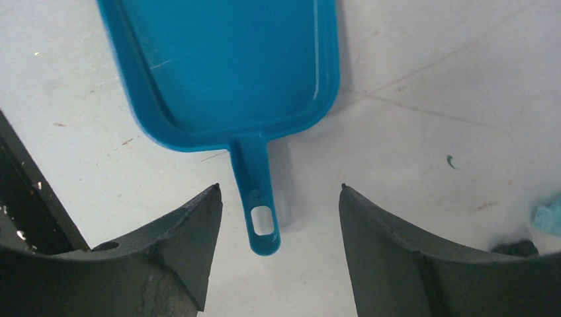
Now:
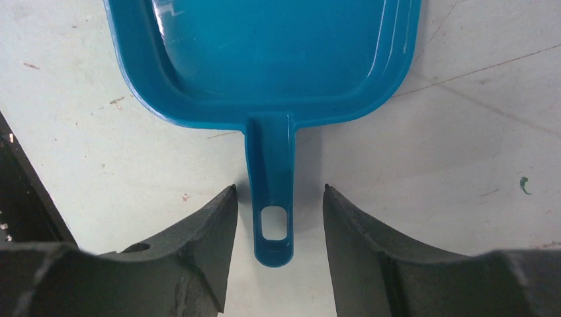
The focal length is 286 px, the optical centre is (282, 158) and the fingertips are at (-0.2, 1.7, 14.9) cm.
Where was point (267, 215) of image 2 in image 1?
[257, 216]
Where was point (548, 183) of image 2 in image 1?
[468, 157]
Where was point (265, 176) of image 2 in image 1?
[250, 182]
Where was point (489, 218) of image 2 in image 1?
[432, 192]
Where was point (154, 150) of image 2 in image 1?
[160, 176]
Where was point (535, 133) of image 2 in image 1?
[447, 121]
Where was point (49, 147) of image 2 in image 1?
[75, 186]
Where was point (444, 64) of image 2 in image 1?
[368, 81]
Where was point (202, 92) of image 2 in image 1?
[193, 126]
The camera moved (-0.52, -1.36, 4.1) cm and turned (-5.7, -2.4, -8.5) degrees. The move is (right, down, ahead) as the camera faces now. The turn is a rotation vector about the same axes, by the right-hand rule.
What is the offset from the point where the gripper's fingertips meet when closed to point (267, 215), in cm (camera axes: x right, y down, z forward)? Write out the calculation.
In image 1: (257, 216)
Lens distortion: small
With the camera's turn undone = (257, 216) rotated by (5.7, 2.4, 8.5) degrees = (263, 183)
Disparity in y = 183 - 215 = -32 px
Pixels from centre = 183 - 158 = 25 px
Depth = (focal length * move down - pixels from centre * move ahead) / disparity = (286 * (-1.36) - 25 * 4.1) / (-32) = (-388.96 - 102.5) / (-32) = -491.46 / (-32) = 15.4 cm
Right of the camera = (x - centre x) * depth / focal length = (267 - 282) * 15.4 / 286 = -0.8 cm
Down from the camera = (y - centre y) * depth / focal length = (215 - 158) * 15.4 / 286 = 3.1 cm
From the fingertips = (right, down, depth) - fingertips = (-0.8, 3.1, 15.4) - (-0.2, 1.7, 14.9) = (-0.6, 1.4, 0.5) cm
Between the fingers? maybe
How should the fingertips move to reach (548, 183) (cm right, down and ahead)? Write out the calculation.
In image 1: (468, 157)
Lens distortion: small
With the camera's turn undone = (468, 157) rotated by (5.7, 2.4, 8.5) degrees = (486, 157)
Disparity in x = 486 - 548 = -62 px
Pixels from centre = 486 - 282 = 204 px
Depth = (focal length * move right - pixels from centre * move ahead) / disparity = (286 * (-0.52) - 204 * 4.1) / (-62) = (-148.72 - 836.4) / (-62) = -985.12 / (-62) = 15.9 cm
Right of the camera = (x - centre x) * depth / focal length = (548 - 282) * 15.9 / 286 = 14.8 cm
Down from the camera = (y - centre y) * depth / focal length = (183 - 158) * 15.9 / 286 = 1.4 cm
From the fingertips = (right, down, depth) - fingertips = (14.8, 1.4, 15.9) - (-0.2, 1.7, 14.9) = (15.0, -0.3, 1.0) cm
Between the fingers? no
